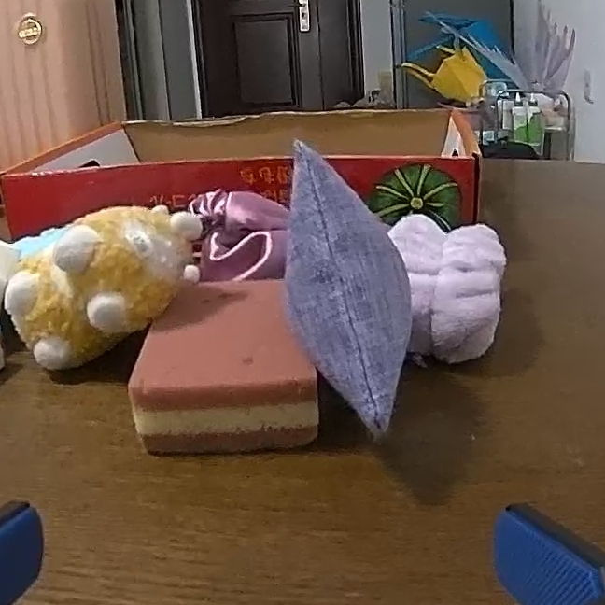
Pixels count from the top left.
[request] Judging by the image, how wide do you think the yellow plush toy is (cm)? Return JSON.
[reply] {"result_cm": 5.4}
[request] Range to the satin purple cloth (cm)? Return JSON.
[reply] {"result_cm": 35.0}
[request] Distance from the fluffy lilac towel at (457,267) to the yellow plush toy at (120,263) (cm)? Return JSON.
[reply] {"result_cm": 14.9}
[request] the depth at the fluffy lilac towel at (457,267) (cm)? Return JSON.
[reply] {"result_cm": 30.7}
